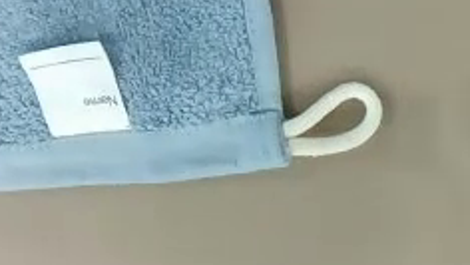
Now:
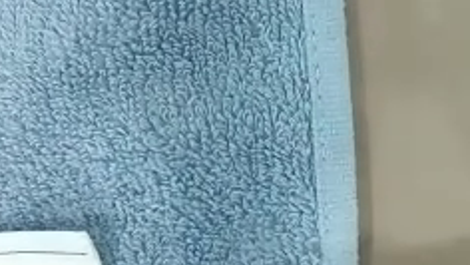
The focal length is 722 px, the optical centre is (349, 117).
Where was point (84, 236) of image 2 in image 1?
[99, 45]
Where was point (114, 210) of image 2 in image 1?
[118, 29]
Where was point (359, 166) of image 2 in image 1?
out of view
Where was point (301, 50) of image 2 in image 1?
out of view
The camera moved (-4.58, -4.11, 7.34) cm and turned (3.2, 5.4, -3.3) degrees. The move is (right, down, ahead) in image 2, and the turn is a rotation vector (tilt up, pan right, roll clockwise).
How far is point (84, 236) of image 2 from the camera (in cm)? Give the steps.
In image 1: (99, 45)
Lens distortion: too large to triangulate
Depth by eye ≈ 14.6 cm
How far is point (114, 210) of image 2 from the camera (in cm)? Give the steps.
In image 1: (118, 29)
Lens distortion: too large to triangulate
Depth by eye ≈ 14.5 cm
